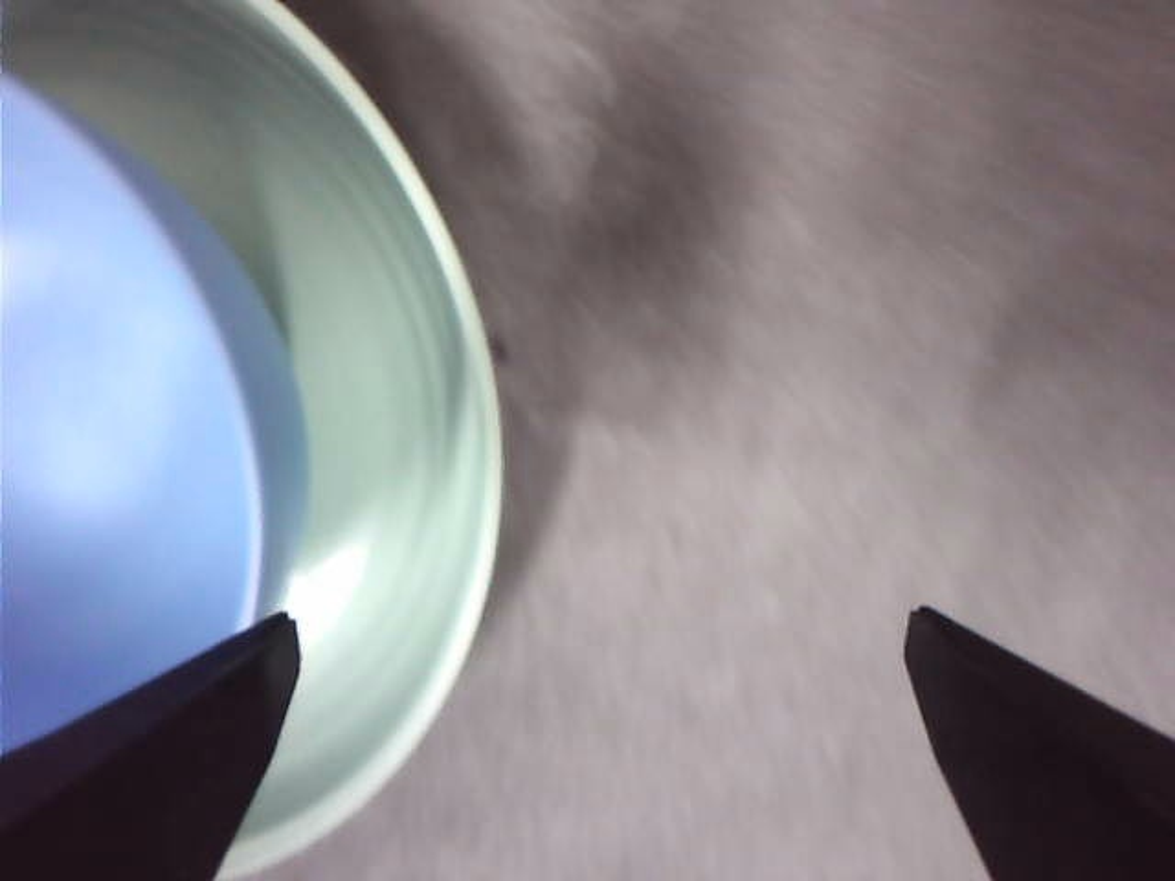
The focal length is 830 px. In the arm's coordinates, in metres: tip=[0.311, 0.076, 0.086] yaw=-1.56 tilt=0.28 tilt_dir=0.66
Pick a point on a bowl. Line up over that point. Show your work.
Bowl: at (111, 406)
Spot straight below the gripper: (652, 533)
Offset right in the picture: about -0.121 m
Offset up in the picture: about 0.024 m
Picture right, in the arm's axes = (cos(yaw), sin(yaw)) = (cos(-1.56), sin(-1.56)) = (0.011, -1.000)
Picture up, in the arm's axes = (-sin(yaw), cos(yaw)) = (1.000, 0.011)
Move = offset right * picture right + offset up * picture up = -0.121 * (0.011, -1.000) + 0.024 * (1.000, 0.011) = (0.023, 0.121) m
New position = tip + move = (0.311, 0.076) + (0.023, 0.121) = (0.334, 0.197) m
Distance to move = sqrt(0.023^2 + 0.121^2) = 0.123 m
Already lined up (within 0.02 m)? 0.123 >= 0.02, so no
